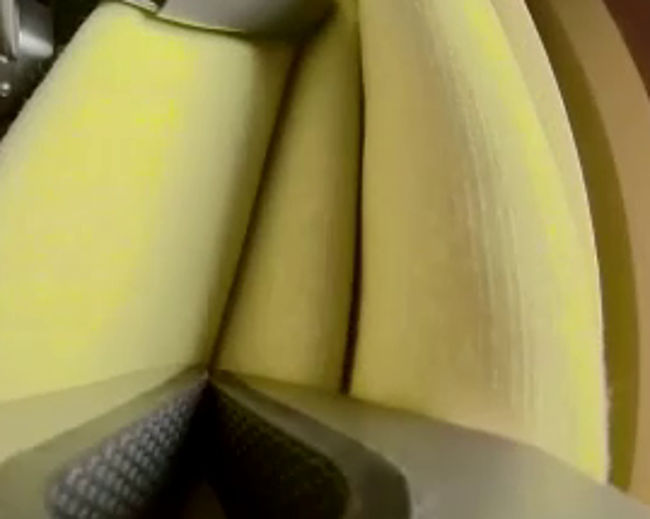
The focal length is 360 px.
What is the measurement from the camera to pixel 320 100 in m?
0.12

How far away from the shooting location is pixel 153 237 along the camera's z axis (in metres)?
0.10

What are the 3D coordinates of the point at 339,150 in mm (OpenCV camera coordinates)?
(6, -36, 123)

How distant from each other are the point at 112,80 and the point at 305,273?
0.290 feet

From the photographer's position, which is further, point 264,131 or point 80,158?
point 264,131

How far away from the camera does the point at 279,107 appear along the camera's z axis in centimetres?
12.5

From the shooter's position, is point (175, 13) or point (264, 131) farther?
point (264, 131)

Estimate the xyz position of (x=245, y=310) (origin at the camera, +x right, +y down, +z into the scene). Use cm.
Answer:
(-2.5, 1.7, 12.0)

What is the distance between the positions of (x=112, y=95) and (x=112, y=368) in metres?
0.09

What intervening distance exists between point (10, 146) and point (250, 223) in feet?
0.27

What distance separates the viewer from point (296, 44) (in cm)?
12.4

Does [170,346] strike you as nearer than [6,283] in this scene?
No

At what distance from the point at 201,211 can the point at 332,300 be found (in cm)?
5.1

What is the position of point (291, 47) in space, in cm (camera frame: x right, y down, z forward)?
(-0.9, -7.9, 12.3)

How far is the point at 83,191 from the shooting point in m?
0.09

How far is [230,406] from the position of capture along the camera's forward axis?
99mm

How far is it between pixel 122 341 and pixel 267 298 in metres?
0.05

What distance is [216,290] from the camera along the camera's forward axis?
0.389 feet

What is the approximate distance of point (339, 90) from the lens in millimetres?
122

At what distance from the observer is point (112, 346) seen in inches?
3.88
